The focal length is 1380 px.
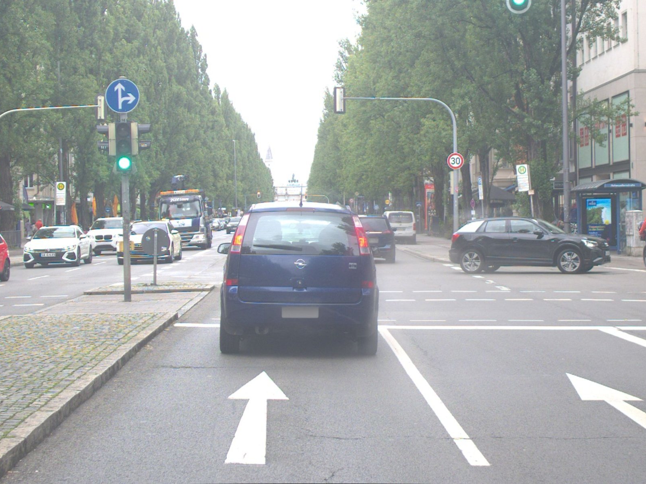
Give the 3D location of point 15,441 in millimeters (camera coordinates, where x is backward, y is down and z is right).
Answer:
(-8458, 1216, -1881)

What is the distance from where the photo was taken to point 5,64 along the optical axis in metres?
62.3

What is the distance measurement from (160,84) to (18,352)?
35.6 feet

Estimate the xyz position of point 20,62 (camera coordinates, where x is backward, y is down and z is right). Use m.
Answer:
(-75.42, -9.78, -16.52)

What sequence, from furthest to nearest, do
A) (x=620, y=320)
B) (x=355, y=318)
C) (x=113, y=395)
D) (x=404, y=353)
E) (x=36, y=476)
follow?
(x=620, y=320) > (x=404, y=353) > (x=355, y=318) > (x=113, y=395) > (x=36, y=476)

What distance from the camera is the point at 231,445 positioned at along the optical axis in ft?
29.5

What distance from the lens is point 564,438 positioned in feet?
31.3

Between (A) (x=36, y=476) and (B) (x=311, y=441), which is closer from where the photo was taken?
(A) (x=36, y=476)

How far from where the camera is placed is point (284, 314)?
534 inches

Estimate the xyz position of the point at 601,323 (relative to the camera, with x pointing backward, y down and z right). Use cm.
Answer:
(-1930, 113, 387)

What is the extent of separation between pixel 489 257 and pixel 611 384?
24087 millimetres

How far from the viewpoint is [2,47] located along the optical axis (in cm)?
6250

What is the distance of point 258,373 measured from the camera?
13.0m

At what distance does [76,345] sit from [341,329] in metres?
2.85

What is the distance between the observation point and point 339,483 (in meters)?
7.81

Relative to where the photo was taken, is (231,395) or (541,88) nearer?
(231,395)

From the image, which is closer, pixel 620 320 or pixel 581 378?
pixel 581 378

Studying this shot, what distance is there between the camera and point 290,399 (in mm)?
11286

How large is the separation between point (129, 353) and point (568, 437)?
540 cm

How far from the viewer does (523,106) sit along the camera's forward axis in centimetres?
5982

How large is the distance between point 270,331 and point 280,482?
602cm

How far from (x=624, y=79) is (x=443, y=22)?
22.2 meters

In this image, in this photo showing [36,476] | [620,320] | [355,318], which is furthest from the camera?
[620,320]
